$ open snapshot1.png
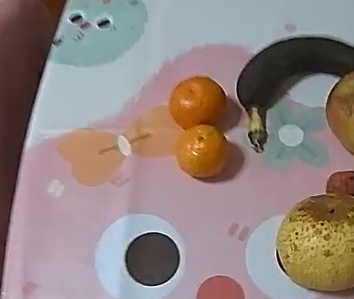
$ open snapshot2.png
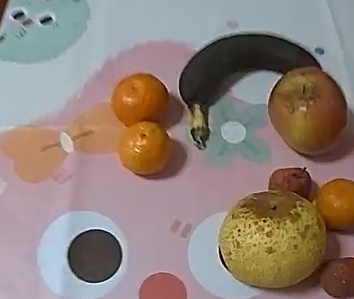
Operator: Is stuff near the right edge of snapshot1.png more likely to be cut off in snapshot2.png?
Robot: no
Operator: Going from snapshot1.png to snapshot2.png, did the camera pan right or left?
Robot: right
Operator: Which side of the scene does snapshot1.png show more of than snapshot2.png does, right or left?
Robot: left
